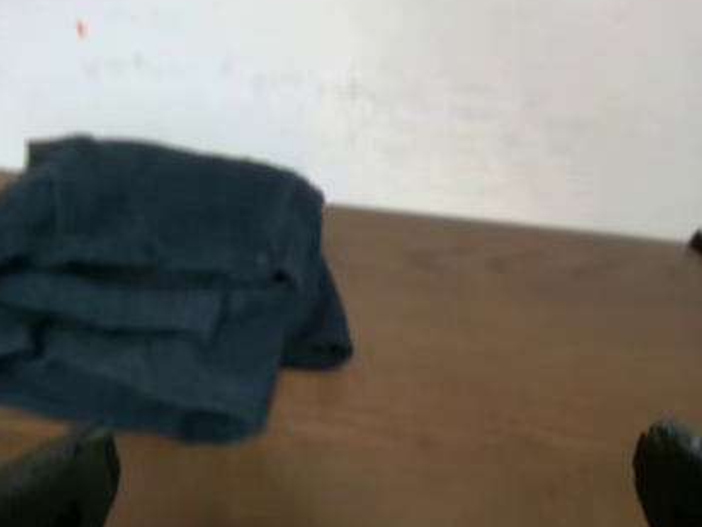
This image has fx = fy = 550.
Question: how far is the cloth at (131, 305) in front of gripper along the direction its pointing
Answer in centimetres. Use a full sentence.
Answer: The approach-axis offset between the TCP and the cloth at (131, 305) is 27 cm.

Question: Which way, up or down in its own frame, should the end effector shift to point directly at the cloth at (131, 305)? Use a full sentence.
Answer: In the gripper's own frame, the vertical direction toward the cloth at (131, 305) is down.

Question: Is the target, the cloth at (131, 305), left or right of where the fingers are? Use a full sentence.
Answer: The side of the gripper that the cloth at (131, 305) is on is the left.

